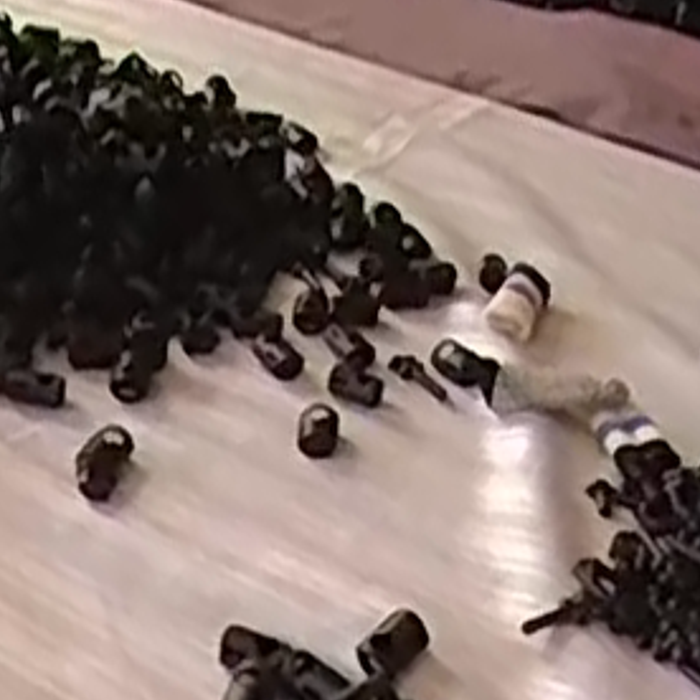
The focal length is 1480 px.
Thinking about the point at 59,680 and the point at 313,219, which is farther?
the point at 313,219

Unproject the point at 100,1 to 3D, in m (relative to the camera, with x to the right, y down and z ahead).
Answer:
(-0.141, -0.196, 0.841)

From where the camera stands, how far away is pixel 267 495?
474mm

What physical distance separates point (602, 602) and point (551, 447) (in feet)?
0.255

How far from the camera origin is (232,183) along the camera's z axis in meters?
0.615

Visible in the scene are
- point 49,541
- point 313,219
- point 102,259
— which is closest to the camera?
point 49,541

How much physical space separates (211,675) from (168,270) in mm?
200

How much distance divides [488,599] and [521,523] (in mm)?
37

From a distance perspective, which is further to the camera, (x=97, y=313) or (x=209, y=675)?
(x=97, y=313)

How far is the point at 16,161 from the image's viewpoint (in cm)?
56.9

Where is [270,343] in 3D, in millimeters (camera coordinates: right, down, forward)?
(-29, -2, 545)

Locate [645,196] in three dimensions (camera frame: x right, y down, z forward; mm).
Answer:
(135, -70, 670)

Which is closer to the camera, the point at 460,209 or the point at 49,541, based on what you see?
the point at 49,541

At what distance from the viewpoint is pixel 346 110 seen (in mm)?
728

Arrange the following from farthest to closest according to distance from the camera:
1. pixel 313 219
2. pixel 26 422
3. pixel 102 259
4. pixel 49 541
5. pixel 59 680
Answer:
pixel 313 219 → pixel 102 259 → pixel 26 422 → pixel 49 541 → pixel 59 680

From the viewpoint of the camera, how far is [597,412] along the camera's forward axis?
0.512 meters

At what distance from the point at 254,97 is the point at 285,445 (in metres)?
0.284

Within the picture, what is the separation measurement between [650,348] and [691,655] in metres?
0.167

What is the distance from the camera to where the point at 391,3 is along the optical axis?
87.5 centimetres

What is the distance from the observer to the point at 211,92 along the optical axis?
28.55 inches

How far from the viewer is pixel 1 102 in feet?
1.964

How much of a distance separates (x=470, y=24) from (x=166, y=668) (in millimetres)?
527

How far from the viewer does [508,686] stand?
1.335 ft
